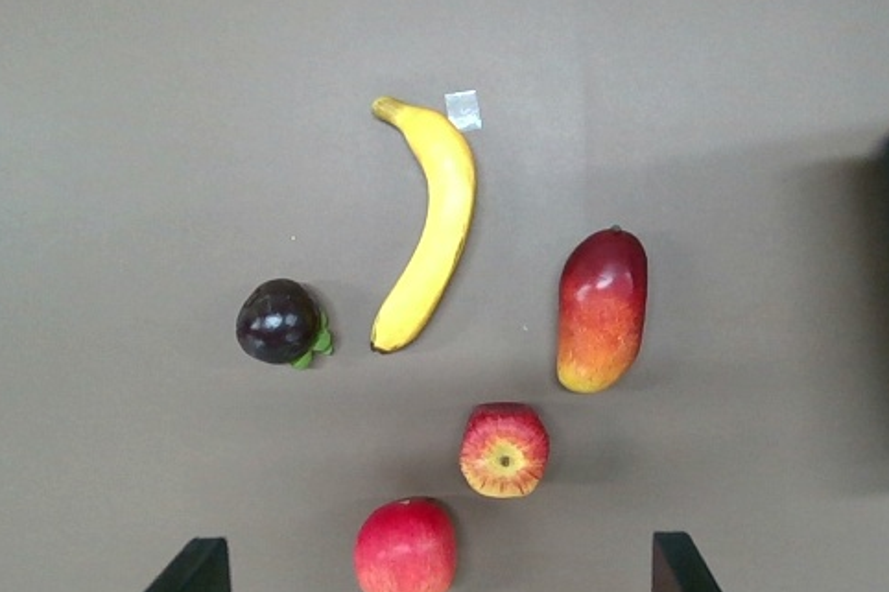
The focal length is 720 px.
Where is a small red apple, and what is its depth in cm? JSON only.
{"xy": [508, 443], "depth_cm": 50.2}
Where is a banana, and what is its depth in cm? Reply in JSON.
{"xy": [441, 152], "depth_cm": 51.0}
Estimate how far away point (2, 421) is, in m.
0.57
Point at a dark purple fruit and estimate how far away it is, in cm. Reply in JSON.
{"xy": [283, 327], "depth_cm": 50.7}
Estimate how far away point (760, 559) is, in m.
0.57
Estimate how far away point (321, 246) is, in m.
0.55
